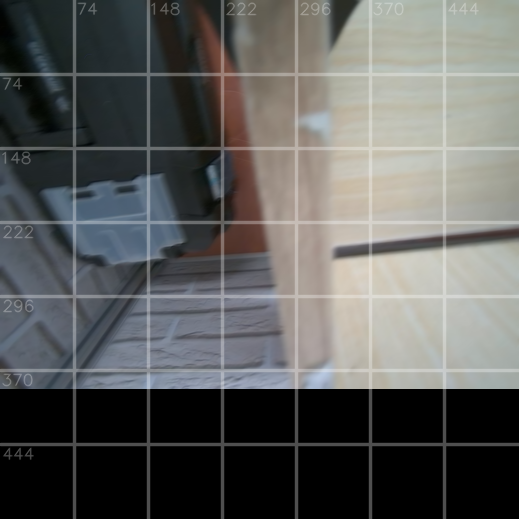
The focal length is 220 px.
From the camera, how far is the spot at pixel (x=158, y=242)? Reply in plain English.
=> Along the camera's viewing axis, the spot at pixel (x=158, y=242) is 26.3 cm out.
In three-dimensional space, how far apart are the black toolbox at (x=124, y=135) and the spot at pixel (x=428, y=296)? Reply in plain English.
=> Going straight from the black toolbox at (x=124, y=135) to the spot at pixel (x=428, y=296) covers 26.1 cm.
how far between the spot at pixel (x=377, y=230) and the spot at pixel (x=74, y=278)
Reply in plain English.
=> Straight-line distance, the spot at pixel (x=377, y=230) to the spot at pixel (x=74, y=278): 44.7 cm.
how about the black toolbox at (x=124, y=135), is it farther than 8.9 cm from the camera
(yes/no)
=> Yes
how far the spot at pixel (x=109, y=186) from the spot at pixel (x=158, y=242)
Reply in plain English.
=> distance from the spot at pixel (x=109, y=186) to the spot at pixel (x=158, y=242) is roughly 7.5 cm
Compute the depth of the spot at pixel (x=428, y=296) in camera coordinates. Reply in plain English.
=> The spot at pixel (x=428, y=296) lies at roughly 9.8 cm from the camera.
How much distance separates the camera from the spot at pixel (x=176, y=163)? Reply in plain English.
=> Measured from the camera, the spot at pixel (x=176, y=163) is 23.1 cm away.
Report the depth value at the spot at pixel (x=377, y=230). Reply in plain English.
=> The distance from the camera to the spot at pixel (x=377, y=230) is 12.9 cm.
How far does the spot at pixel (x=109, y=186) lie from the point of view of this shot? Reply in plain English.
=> The spot at pixel (x=109, y=186) is at a depth of 24.0 cm.
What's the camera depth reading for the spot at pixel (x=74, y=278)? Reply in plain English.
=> Looking through the camera, the spot at pixel (x=74, y=278) is about 36.8 cm away.
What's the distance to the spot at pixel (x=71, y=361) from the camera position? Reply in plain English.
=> The spot at pixel (x=71, y=361) is at a depth of 33.9 cm.
